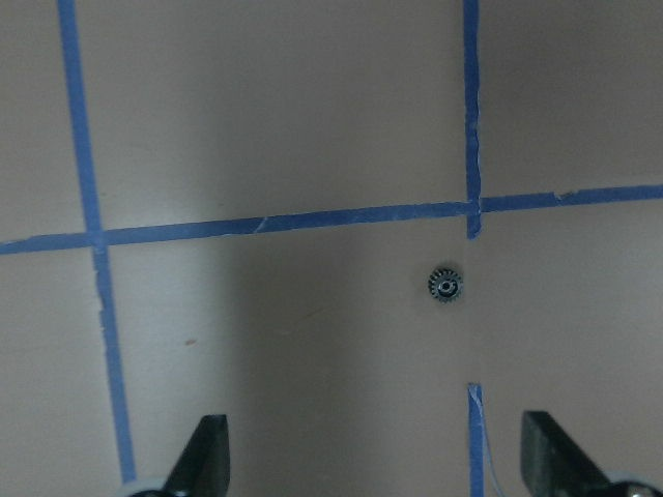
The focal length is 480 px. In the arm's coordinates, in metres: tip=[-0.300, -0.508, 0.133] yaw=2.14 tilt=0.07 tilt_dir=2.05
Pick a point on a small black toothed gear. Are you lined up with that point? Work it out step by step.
Small black toothed gear: at (445, 282)
Where the gripper would land: (337, 307)
Error right in the picture ≈ 0.072 m
Error up in the picture ≈ 0.016 m
Picture right, in the arm's axes = (cos(yaw), sin(yaw)) = (cos(2.14), sin(2.14)) = (-0.539, 0.842)
Picture up, in the arm's axes = (-sin(yaw), cos(yaw)) = (-0.842, -0.539)
Move = error right * picture right + error up * picture up = 0.072 * (-0.539, 0.842) + 0.016 * (-0.842, -0.539) = (-0.052, 0.052) m
Goal = tip + move = (-0.300, -0.508) + (-0.052, 0.052) = (-0.352, -0.456) m
Distance to move = sqrt((-0.052)^2 + 0.052^2) = 0.074 m
Lined up (within 0.02 m)? 0.074 >= 0.02, so no
